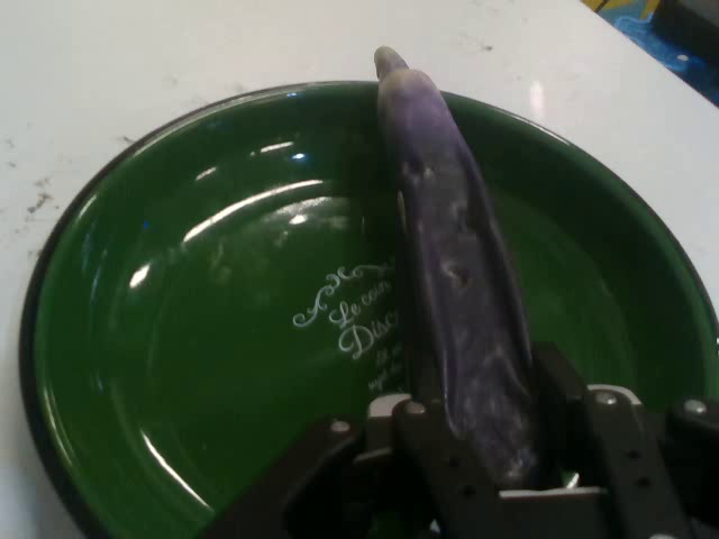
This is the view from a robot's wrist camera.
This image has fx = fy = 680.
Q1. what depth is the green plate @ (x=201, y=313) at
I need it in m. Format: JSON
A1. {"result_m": 0.244}

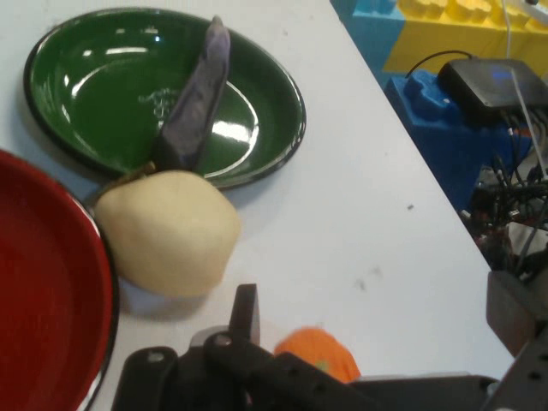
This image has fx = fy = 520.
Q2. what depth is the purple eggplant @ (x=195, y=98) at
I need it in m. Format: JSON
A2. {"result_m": 0.411}

